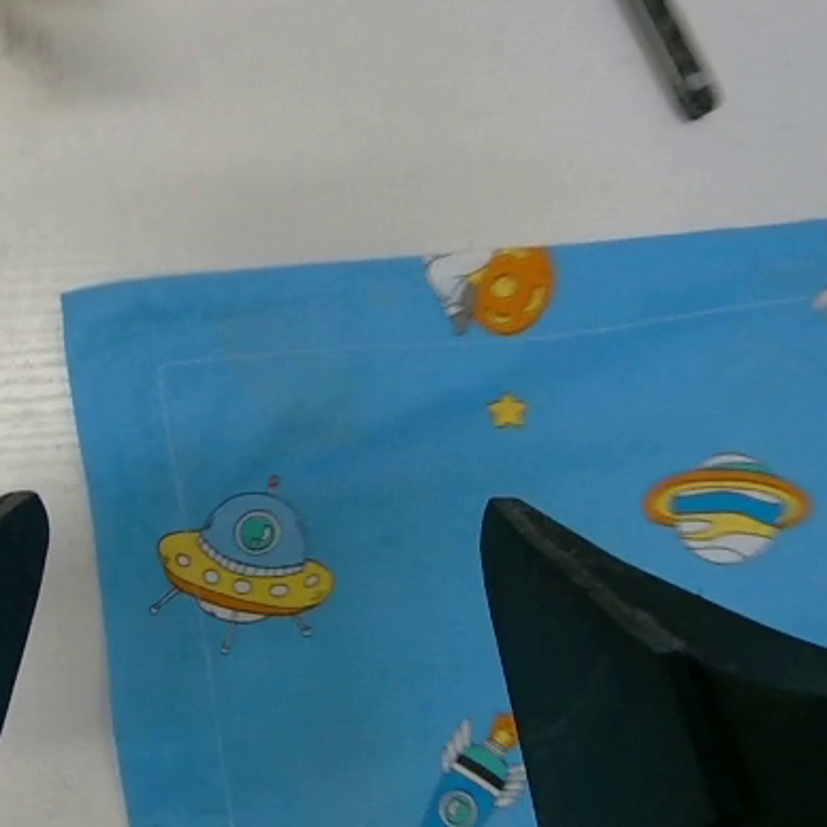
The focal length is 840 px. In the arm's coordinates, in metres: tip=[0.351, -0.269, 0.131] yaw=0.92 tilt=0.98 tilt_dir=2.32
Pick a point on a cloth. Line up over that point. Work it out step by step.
Cloth: at (736, 406)
Spot straight below the gripper: (192, 498)
Offset right in the picture ~ 0.191 m
Offset up in the picture ~ 0.032 m
Picture right, in the arm's axes = (cos(yaw), sin(yaw)) = (cos(0.92), sin(0.92)) = (0.606, 0.796)
Picture up, in the arm's axes = (-sin(yaw), cos(yaw)) = (-0.796, 0.606)
Move = offset right * picture right + offset up * picture up = 0.191 * (0.606, 0.796) + 0.032 * (-0.796, 0.606) = (0.090, 0.171) m
New position = tip + move = (0.351, -0.269) + (0.090, 0.171) = (0.441, -0.098) m
Distance to move = sqrt(0.090**2 + 0.171**2) = 0.193 m
Already lined up (within 0.02 m)? 0.193 >= 0.02, so no
